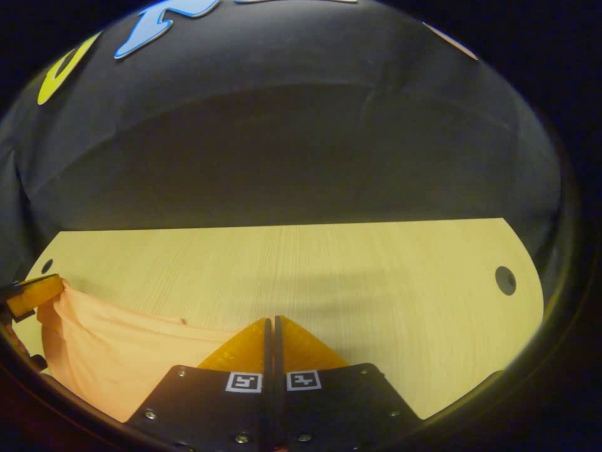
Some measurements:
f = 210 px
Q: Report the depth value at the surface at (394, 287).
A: The depth is 18.3 centimeters.
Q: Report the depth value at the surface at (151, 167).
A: The depth is 19.5 centimeters.
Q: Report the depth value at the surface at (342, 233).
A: The depth is 25.5 centimeters.
